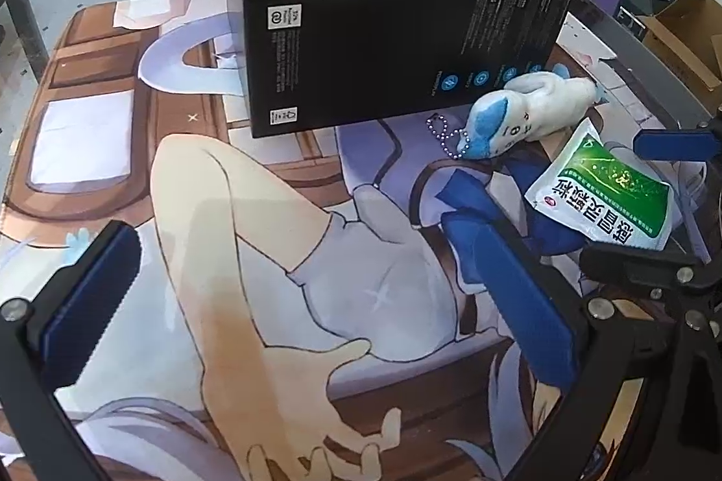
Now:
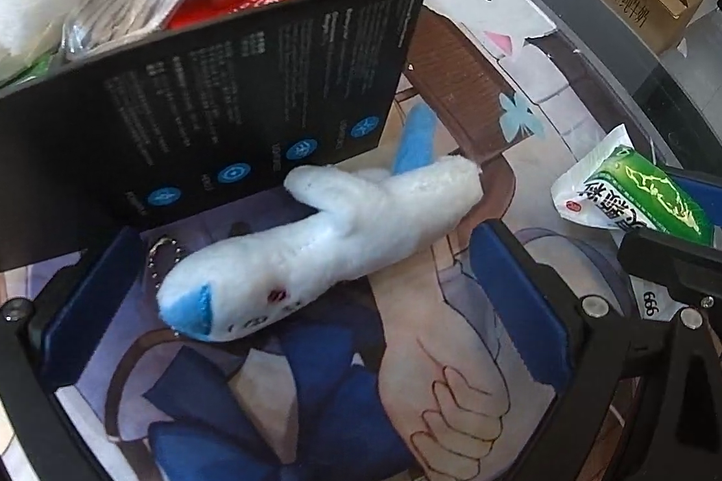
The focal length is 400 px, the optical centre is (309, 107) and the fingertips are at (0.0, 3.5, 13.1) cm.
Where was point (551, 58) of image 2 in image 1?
[614, 70]
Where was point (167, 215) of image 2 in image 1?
[442, 100]
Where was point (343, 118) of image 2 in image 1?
[529, 60]
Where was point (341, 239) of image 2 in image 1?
[547, 96]
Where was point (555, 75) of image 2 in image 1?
[617, 78]
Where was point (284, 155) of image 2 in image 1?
[502, 75]
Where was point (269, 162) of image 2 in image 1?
[496, 76]
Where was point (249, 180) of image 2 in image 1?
[484, 86]
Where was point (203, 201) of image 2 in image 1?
[460, 95]
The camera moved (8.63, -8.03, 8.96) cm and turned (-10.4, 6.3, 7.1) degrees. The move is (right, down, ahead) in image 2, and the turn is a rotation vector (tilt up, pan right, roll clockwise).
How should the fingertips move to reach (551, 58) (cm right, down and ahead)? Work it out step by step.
In image 1: (614, 70)
Lens distortion: too large to triangulate
Depth by eye ≈ 17.5 cm
Right of the camera ≈ 12.3 cm
Down from the camera ≈ -2.5 cm
From the fingertips = (right, down, depth) - fingertips = (12.3, -2.5, 17.5) - (0.0, 3.5, 13.1) = (12.3, -6.0, 4.4) cm
Would closing now pinch that exact spot? no
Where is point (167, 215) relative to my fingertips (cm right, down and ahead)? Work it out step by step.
In image 1: (442, 100)
Lens distortion: too large to triangulate
Depth by eye ≈ 11.3 cm
Right of the camera ≈ -4.3 cm
Down from the camera ≈ 3.3 cm
From the fingertips = (right, down, depth) - fingertips = (-4.3, 3.3, 11.3) - (0.0, 3.5, 13.1) = (-4.3, -0.2, -1.8) cm
Would closing now pinch that exact spot? maybe
